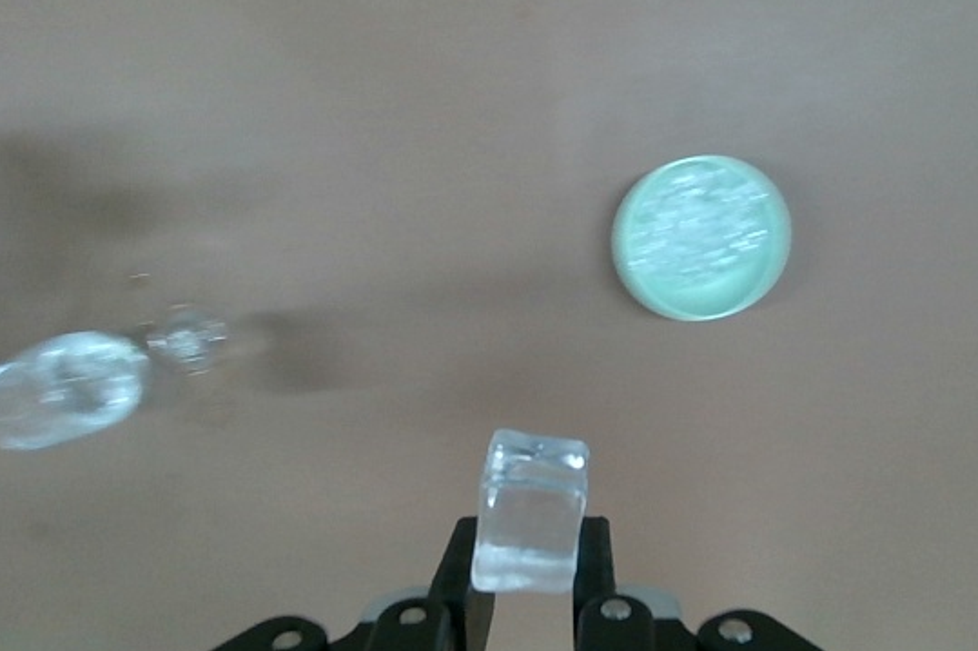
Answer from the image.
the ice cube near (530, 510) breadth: 2.1 centimetres
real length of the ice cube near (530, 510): 3.1 centimetres
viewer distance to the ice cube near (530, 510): 14.2 centimetres
